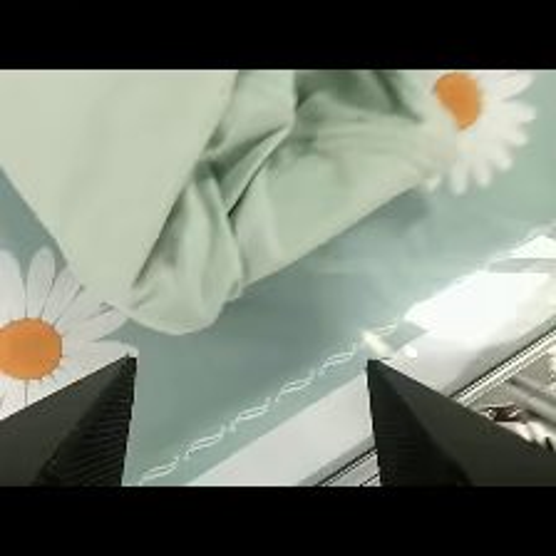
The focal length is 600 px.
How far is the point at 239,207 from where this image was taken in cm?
36.2

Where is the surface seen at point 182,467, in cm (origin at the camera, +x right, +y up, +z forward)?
(-4.9, -11.5, 38.0)

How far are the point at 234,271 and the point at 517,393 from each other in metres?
0.233

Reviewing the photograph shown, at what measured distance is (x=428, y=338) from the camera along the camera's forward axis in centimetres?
41.3

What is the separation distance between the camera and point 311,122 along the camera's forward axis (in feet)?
1.202

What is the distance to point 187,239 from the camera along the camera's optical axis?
346 millimetres

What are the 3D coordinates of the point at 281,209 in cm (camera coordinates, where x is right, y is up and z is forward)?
(1.4, 4.8, 36.7)

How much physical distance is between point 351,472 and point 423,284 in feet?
0.452

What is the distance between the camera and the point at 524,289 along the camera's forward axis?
429 mm

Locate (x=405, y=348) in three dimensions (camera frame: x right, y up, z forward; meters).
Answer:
(0.101, -0.042, 0.409)

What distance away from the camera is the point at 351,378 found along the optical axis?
1.318 feet

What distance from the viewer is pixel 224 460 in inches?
15.26

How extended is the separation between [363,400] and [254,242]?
0.136 metres

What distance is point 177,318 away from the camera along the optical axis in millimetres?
358

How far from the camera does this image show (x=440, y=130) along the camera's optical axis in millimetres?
383

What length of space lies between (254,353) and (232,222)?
0.277 feet

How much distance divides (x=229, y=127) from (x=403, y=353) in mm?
191
